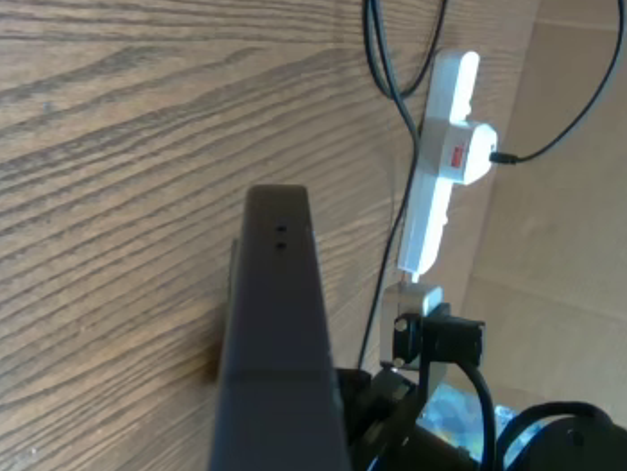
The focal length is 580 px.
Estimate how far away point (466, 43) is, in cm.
55.1
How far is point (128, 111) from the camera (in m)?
0.221
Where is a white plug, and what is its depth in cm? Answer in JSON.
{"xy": [457, 142], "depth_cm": 49.1}
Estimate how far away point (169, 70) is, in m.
0.232
